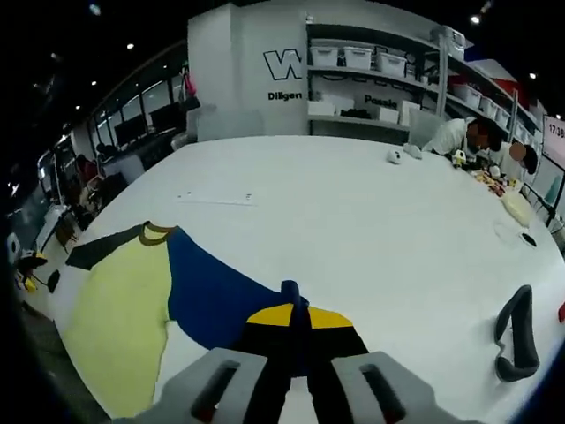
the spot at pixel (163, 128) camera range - 2.166 m
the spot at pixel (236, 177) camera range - 0.540 m
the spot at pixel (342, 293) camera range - 0.245 m
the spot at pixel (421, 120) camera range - 1.194 m
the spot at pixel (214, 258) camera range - 0.302 m
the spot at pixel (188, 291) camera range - 0.245 m
